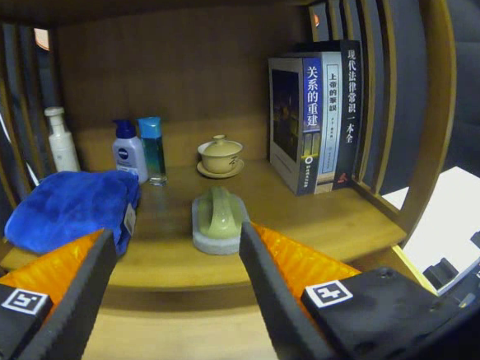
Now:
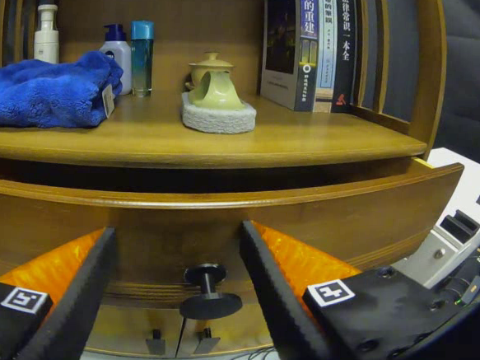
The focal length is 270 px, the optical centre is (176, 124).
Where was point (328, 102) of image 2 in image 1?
[330, 183]
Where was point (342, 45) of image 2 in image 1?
[345, 129]
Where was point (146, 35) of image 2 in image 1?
[154, 133]
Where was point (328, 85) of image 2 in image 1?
[329, 169]
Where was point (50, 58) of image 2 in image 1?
[70, 163]
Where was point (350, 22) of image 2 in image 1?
[356, 102]
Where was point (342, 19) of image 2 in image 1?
[347, 101]
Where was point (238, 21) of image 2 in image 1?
[243, 88]
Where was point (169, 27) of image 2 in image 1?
[173, 99]
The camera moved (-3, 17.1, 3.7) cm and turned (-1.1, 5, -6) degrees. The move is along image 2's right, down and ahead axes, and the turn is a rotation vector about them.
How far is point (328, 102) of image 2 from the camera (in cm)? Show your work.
Match in image 1: (330, 183)
Lens distortion: too large to triangulate
Estimated depth ≈ 37.9 cm
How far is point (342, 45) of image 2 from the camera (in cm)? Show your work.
Match in image 1: (345, 129)
Lens distortion: too large to triangulate
Estimated depth ≈ 35.1 cm
